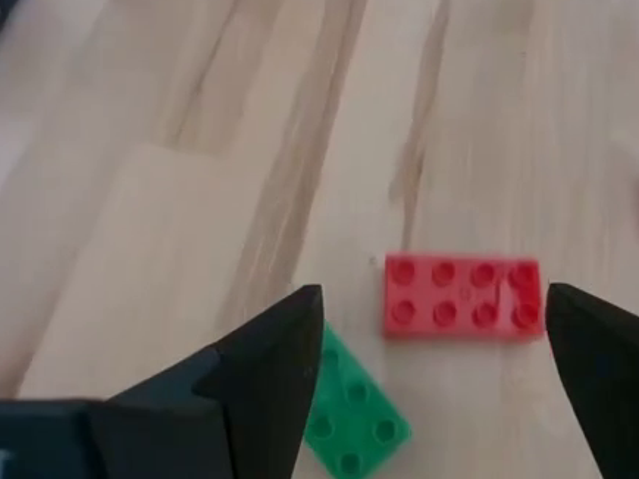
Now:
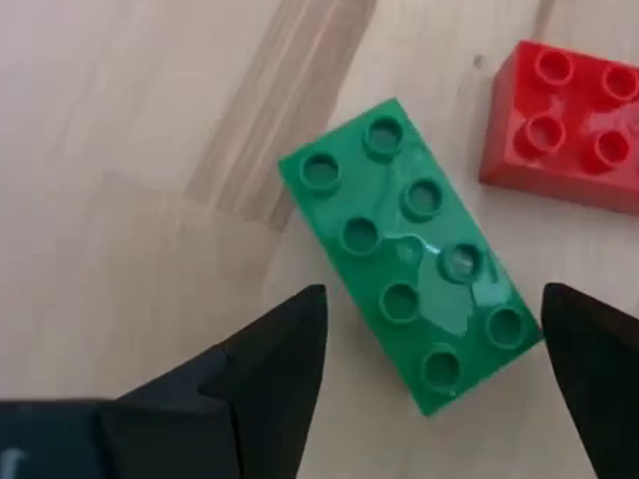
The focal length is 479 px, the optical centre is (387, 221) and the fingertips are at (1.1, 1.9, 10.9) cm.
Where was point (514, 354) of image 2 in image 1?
[394, 447]
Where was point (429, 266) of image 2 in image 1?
[335, 404]
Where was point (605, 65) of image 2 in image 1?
[436, 262]
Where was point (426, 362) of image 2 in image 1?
[340, 460]
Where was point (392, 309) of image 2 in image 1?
[319, 431]
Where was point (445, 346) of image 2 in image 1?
[350, 449]
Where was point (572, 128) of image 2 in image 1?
[420, 304]
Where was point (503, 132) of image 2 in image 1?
[385, 311]
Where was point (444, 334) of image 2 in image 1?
[349, 442]
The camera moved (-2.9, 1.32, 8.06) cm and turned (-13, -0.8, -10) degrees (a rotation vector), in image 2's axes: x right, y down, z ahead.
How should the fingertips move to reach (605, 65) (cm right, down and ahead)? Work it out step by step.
Match in image 1: (436, 262)
Lens distortion: small
Without the rotation = (436, 262) rotated by (13, 0.8, 10) degrees = (445, 162)
Parallax in x = 445 - 605 = -160 px
Pixels from centre = 445 - 387 = 58 px
Depth = (focal length * move right - pixels from centre * move ahead) / parallax = (479 * (-2.9) - 58 * 8.06) / (-160) = (-1389.1 - 467.48) / (-160) = -1856.58 / (-160) = 11.6 cm
Right of the camera = (x - centre x) * depth / focal length = (605 - 387) * 11.6 / 479 = 5.3 cm
Down from the camera = (y - centre y) * depth / focal length = (65 - 221) * 11.6 / 479 = -3.8 cm
Offset = (right, down, depth) - fingertips = (5.3, -3.8, 11.6) - (1.1, 1.9, 10.9) = (4.2, -5.7, 0.7) cm
If I closed now, would that point be between the fingertips? no
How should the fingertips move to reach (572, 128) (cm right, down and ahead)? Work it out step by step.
Match in image 1: (420, 304)
Lens distortion: small
Without the rotation = (420, 304) rotated by (13, 0.8, 10) degrees = (421, 200)
Parallax in x = 421 - 572 = -151 px
Pixels from centre = 421 - 387 = 34 px
Depth = (focal length * move right - pixels from centre * move ahead) / parallax = (479 * (-2.9) - 34 * 8.06) / (-151) = (-1389.1 - 274.04) / (-151) = -1663.14 / (-151) = 11.0 cm
Right of the camera = (x - centre x) * depth / focal length = (572 - 387) * 11.0 / 479 = 4.2 cm
Down from the camera = (y - centre y) * depth / focal length = (128 - 221) * 11.0 / 479 = -2.1 cm
Offset = (right, down, depth) - fingertips = (4.2, -2.1, 11.0) - (1.1, 1.9, 10.9) = (3.1, -4.0, 0.1) cm
If I closed now, would that point be between the fingertips? no
